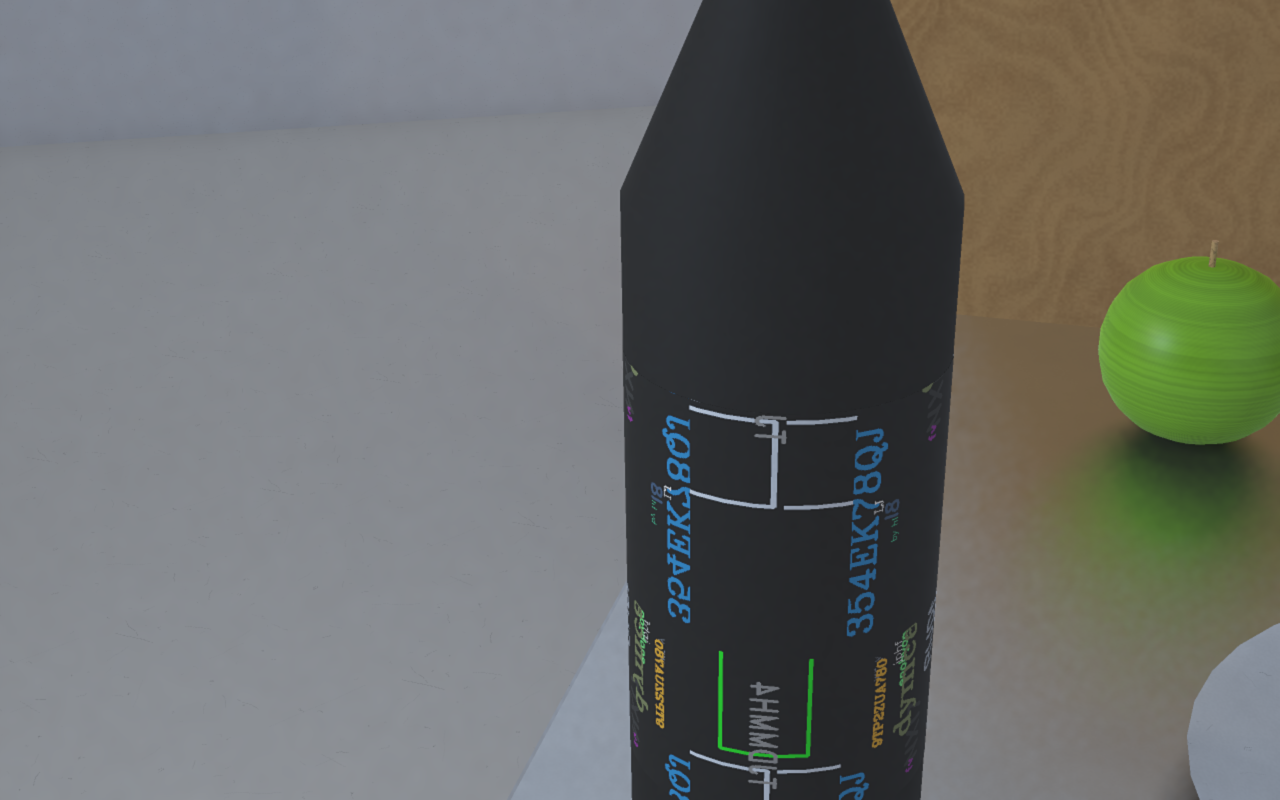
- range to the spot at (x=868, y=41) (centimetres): 34.2
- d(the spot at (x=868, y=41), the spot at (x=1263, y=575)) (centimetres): 31.7
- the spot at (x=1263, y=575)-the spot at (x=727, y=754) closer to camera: spot at (x=727, y=754)
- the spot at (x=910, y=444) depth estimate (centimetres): 36.9
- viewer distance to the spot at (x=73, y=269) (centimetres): 315.0
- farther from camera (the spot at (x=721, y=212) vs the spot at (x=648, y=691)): spot at (x=648, y=691)
